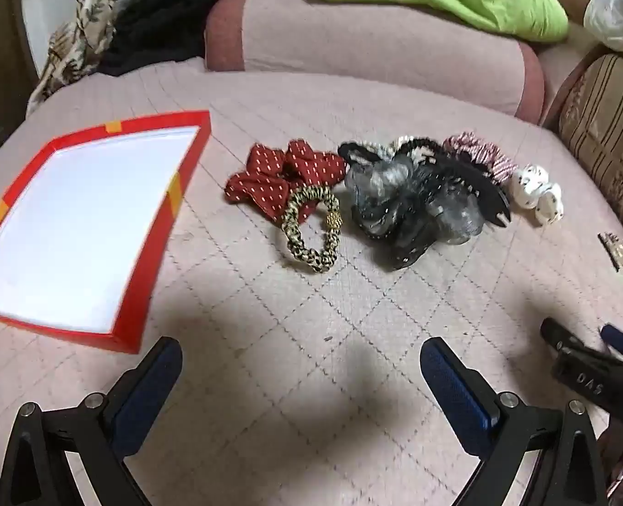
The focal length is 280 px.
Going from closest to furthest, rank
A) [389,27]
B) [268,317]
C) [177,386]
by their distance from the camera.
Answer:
1. [177,386]
2. [268,317]
3. [389,27]

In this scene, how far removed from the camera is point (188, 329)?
0.484ft

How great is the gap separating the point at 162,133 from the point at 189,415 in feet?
0.971

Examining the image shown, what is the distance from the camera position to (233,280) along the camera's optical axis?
17.4 cm

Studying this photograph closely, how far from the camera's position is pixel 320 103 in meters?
0.387

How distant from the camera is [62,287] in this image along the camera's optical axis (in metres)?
0.145

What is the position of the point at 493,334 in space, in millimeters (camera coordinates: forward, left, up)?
(161, -128, -56)

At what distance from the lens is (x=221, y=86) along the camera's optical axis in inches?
16.90

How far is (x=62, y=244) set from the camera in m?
0.169

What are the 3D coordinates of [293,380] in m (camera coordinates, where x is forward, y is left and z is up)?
(0.136, 0.009, -0.066)

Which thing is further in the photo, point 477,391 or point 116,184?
point 116,184

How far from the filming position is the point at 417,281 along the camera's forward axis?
0.188 meters

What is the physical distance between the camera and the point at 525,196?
224mm

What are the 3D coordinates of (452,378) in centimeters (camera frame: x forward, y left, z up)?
(8.0, -4.8, -4.2)

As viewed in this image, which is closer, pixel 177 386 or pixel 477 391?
pixel 477 391

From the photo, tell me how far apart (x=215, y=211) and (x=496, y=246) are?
0.250 metres

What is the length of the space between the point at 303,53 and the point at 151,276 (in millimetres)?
496

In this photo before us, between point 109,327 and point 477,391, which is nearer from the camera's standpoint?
point 477,391

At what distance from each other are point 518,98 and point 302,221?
619 millimetres

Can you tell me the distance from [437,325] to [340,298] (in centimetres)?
6.7

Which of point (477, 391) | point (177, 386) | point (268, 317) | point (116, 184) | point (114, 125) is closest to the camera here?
point (477, 391)

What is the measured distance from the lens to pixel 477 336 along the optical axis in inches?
6.28

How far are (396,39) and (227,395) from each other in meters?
0.598
